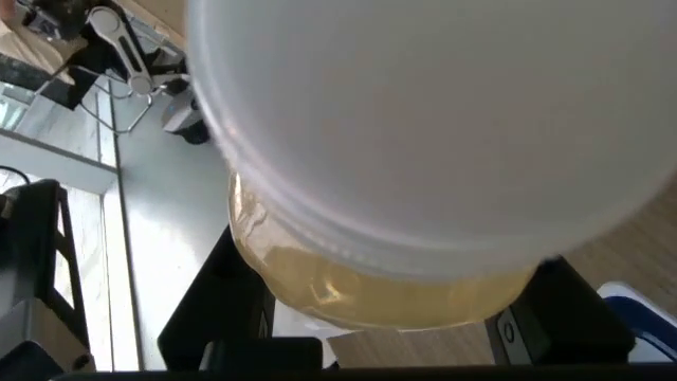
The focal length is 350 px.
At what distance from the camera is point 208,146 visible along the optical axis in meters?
1.888

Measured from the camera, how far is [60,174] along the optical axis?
7.197 ft

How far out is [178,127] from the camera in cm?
168.3

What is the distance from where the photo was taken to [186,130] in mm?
1718
